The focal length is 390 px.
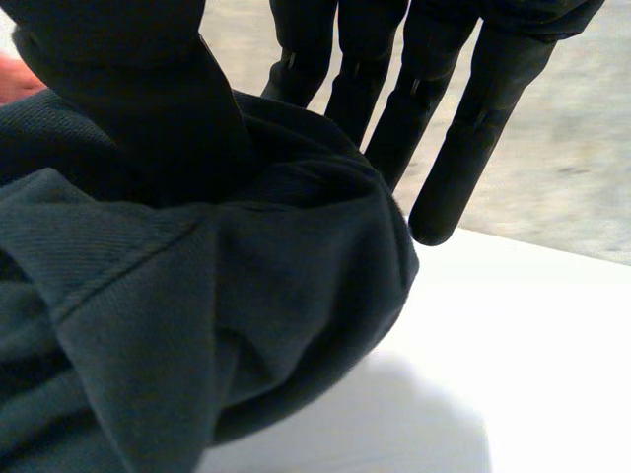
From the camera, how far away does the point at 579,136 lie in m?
0.494

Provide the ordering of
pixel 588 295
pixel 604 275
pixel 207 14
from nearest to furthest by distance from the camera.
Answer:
pixel 588 295 < pixel 604 275 < pixel 207 14

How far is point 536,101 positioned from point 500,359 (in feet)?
1.366

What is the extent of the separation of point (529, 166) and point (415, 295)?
0.346m

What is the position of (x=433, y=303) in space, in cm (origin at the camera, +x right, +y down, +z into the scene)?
(8.8, 5.0, 28.1)

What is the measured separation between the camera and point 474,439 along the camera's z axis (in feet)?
0.543

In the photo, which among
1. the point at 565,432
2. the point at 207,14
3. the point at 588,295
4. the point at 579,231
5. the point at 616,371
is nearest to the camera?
the point at 565,432

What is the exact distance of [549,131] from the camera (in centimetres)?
50.5

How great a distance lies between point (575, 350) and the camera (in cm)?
24.6

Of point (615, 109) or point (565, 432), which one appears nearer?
point (565, 432)

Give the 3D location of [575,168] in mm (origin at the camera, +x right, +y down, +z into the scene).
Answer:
(344, -84, 503)

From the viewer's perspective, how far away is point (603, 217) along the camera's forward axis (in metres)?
0.504

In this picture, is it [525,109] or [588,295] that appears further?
[525,109]

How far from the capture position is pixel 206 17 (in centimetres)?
63.8

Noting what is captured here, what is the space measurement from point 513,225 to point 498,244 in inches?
2.77

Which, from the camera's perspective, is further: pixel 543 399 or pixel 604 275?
pixel 604 275

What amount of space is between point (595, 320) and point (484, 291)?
83mm

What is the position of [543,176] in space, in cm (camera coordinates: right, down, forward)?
(31.1, -7.6, 51.8)

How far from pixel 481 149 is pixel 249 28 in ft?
1.974

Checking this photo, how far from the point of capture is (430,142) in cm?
56.0

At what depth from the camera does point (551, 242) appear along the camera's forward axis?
53.2 centimetres

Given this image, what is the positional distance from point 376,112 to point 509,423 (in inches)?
19.02

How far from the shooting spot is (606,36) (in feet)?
1.519
